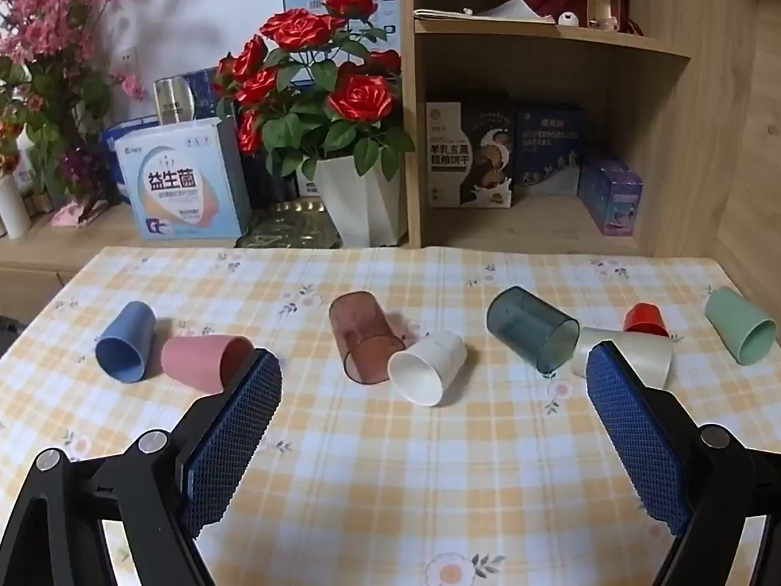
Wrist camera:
Query: The white cup — real length?
Result: Around 8.4 centimeters, longest side.
